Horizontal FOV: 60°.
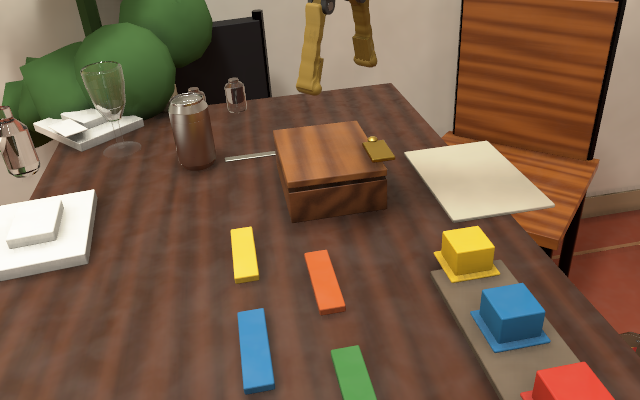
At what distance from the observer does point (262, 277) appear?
688mm

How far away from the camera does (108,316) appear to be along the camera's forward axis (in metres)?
0.644

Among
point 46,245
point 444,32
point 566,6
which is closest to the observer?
point 46,245

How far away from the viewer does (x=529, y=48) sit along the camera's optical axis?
1480mm

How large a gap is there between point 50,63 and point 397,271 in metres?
0.853

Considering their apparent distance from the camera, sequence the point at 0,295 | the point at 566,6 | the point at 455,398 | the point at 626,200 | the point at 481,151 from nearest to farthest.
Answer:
1. the point at 455,398
2. the point at 0,295
3. the point at 481,151
4. the point at 566,6
5. the point at 626,200

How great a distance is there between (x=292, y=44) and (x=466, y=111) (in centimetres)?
55.0

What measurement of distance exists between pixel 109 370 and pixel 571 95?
1.338m

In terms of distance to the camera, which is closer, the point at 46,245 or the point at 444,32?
the point at 46,245

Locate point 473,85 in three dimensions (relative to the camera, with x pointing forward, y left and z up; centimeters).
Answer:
(161.4, -44.3, 33.1)

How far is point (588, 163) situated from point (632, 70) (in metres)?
0.521

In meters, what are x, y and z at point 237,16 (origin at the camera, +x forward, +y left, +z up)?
(1.511, 0.223, 0.496)

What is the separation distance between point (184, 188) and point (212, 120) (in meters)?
0.277

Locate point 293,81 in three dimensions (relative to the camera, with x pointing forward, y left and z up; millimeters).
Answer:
(1630, 77, 345)

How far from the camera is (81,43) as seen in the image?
1.177 meters

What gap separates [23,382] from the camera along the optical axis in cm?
56.6

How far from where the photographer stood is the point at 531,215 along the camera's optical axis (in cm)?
132.3

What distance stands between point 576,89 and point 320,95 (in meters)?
0.714

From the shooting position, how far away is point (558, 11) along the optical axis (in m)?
1.399

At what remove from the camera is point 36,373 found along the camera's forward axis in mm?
576

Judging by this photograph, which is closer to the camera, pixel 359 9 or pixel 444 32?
pixel 359 9

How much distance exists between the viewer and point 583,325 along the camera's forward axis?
1.926 ft
